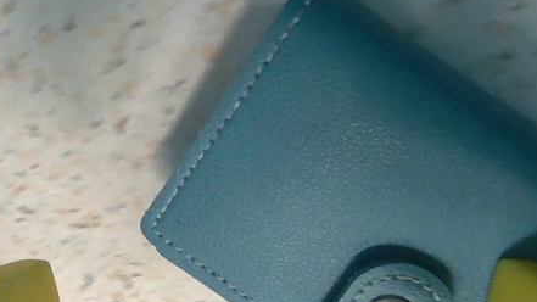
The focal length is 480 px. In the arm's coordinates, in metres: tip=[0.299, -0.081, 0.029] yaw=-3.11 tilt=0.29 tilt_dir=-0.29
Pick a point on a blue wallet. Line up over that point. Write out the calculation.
Blue wallet: pixel (361, 174)
Spot straight below the gripper: (277, 270)
Gap right in the image ≈ 0.016 m
Gap up in the image ≈ 0.023 m
Image right, in the arm's axes = (cos(yaw), sin(yaw)) = (cos(-3.11), sin(-3.11)) = (-1.000, -0.032)
Image up, in the arm's axes = (-sin(yaw), cos(yaw)) = (0.032, -1.000)
Move = gap right × image right + gap up × image up = 0.016 × (-1.000, -0.032) + 0.023 × (0.032, -1.000) = (-0.015, -0.024) m
New position = tip + move = (0.299, -0.081) + (-0.015, -0.024) = (0.284, -0.105) m
Length of the move = √((-0.015)² + (-0.024)²) = 0.028 m
Lined up before the move (within 0.02 m)? 0.028 ≥ 0.02, so no
